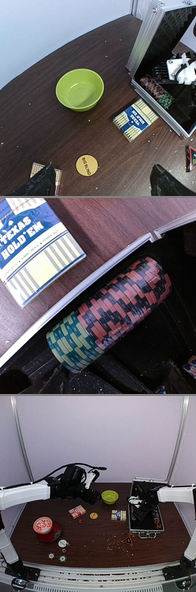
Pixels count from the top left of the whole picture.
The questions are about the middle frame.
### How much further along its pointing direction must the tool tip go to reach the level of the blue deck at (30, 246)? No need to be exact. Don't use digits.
thirty-one millimetres

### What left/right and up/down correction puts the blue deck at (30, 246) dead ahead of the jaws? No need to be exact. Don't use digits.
sixty-four millimetres to the left, then eighty-five millimetres up

